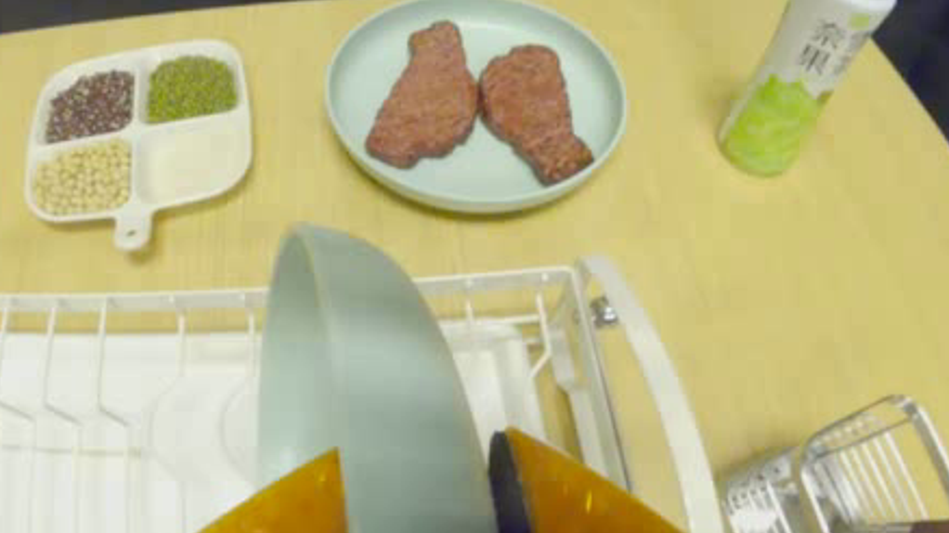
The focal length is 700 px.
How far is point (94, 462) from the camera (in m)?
0.287
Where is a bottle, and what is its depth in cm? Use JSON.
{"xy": [837, 3], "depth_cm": 32.9}
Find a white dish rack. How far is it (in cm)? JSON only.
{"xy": [29, 436], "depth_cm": 29.1}
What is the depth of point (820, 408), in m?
0.336
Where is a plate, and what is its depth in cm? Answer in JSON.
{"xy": [471, 180], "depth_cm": 44.5}
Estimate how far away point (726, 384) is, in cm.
34.8
